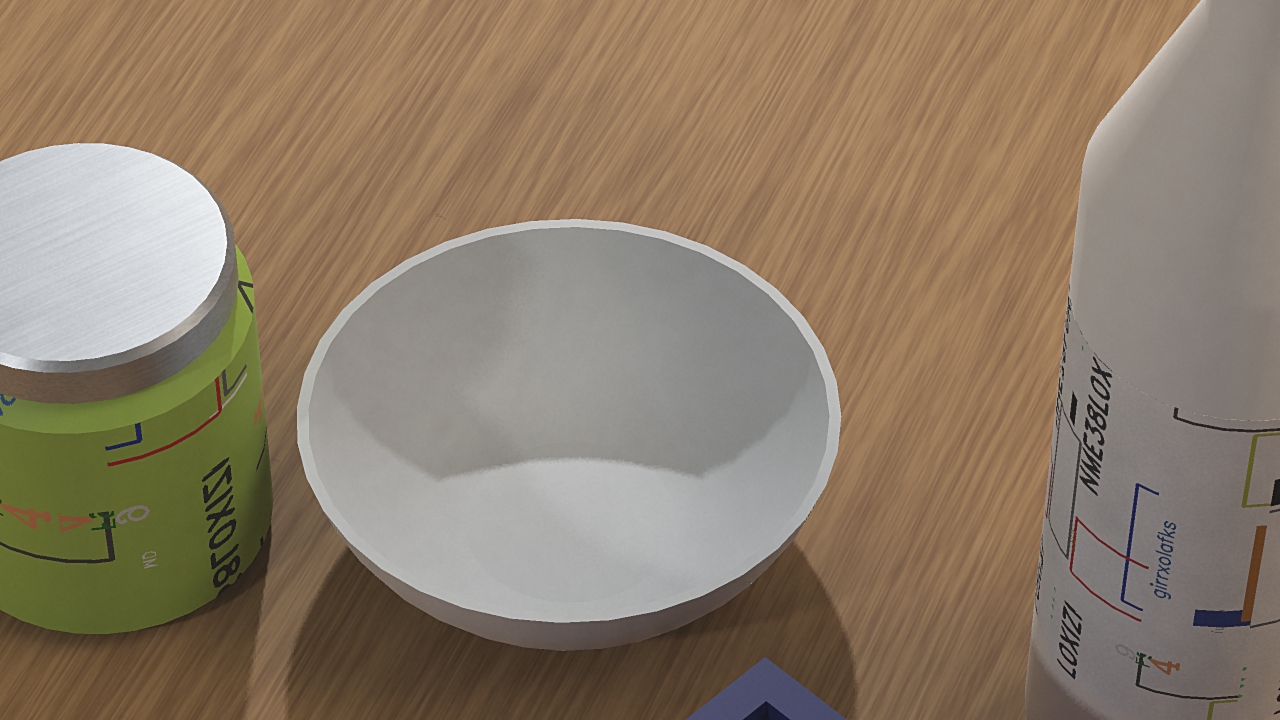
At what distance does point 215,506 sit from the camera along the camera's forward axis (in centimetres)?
105.9

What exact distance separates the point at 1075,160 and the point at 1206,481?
26.8cm

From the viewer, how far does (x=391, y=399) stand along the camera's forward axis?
1108 millimetres

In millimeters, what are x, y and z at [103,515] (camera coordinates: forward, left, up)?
(1041, 133, -38)

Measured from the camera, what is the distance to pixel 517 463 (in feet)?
3.66

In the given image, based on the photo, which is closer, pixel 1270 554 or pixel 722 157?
pixel 1270 554

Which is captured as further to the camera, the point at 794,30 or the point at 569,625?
the point at 794,30

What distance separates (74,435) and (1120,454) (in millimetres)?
254

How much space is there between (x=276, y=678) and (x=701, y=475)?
12.6cm

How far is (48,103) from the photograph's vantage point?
47.87 inches

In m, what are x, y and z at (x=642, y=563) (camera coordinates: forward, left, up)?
(1.093, -0.001, -0.053)

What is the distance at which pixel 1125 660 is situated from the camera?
3.283ft

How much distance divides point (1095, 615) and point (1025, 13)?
0.29m

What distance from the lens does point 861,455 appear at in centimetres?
112.4

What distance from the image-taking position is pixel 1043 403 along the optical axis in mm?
1137

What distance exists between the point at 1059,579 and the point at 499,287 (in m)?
0.19

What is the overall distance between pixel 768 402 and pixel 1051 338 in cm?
9.5

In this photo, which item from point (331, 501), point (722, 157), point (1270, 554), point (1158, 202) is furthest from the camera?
point (722, 157)

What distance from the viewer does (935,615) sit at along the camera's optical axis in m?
1.09

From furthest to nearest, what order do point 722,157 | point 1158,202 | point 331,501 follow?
point 722,157 > point 331,501 > point 1158,202

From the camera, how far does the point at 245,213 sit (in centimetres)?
118.5

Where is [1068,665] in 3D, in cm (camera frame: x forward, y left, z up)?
(102.0, -10.4, -7.4)

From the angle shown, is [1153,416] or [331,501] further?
[331,501]
